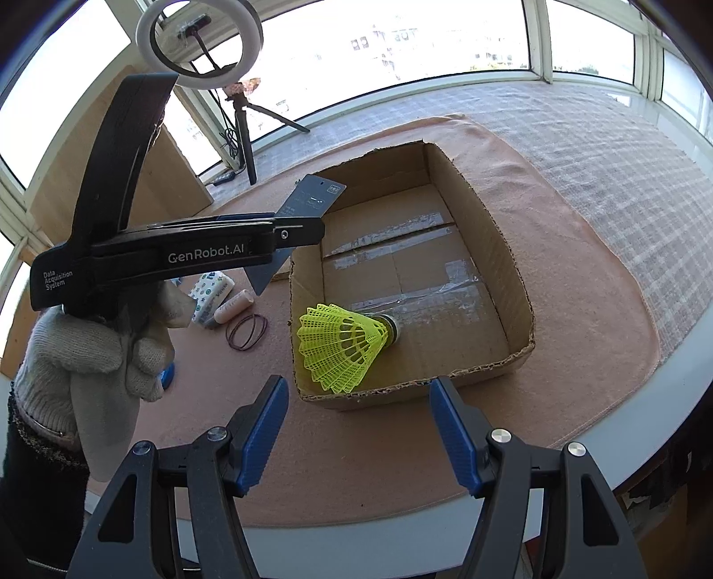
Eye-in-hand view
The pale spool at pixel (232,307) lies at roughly 305 millimeters from the camera.
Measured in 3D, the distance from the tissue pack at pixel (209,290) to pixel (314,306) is 168 millimeters.
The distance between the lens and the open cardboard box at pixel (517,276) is 170 millimeters.
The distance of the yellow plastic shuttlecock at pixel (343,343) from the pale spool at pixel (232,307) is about 173 millimeters.
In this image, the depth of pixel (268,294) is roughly 319 millimeters.
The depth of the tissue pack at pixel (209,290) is 320 millimeters.
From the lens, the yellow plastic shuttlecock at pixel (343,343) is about 206 millimeters away.
